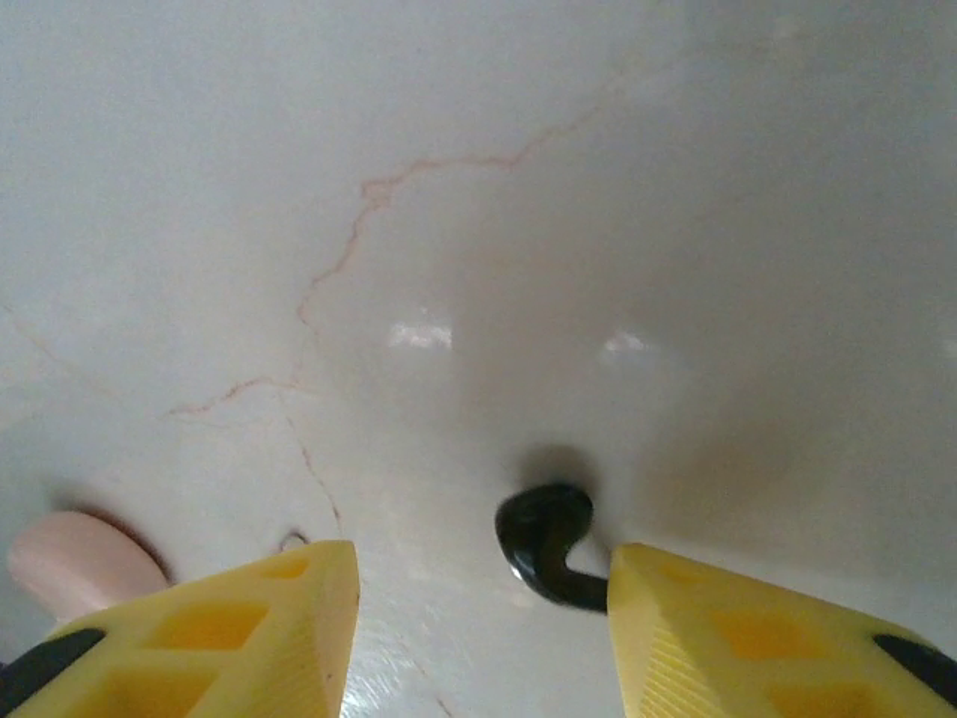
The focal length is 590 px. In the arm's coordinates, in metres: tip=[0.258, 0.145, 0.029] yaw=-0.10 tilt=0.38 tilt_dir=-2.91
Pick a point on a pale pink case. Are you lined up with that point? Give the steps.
Pale pink case: at (78, 561)
Where the gripper would land: (495, 543)
Gap right in the image ≈ -0.123 m
Gap up in the image ≈ -0.059 m
Image right, in the arm's axes = (cos(yaw), sin(yaw)) = (cos(-0.10), sin(-0.10)) = (0.995, -0.100)
Image up, in the arm's axes = (-sin(yaw), cos(yaw)) = (0.100, 0.995)
Move = gap right × image right + gap up × image up = -0.123 × (0.995, -0.100) + (-0.059) × (0.100, 0.995) = (-0.128, -0.046) m
Target = tip + move = (0.258, 0.145) + (-0.128, -0.046) = (0.130, 0.099) m
Distance to move = √((-0.128)² + (-0.046)²) = 0.136 m
Lined up (within 0.02 m)? 0.136 ≥ 0.02, so no
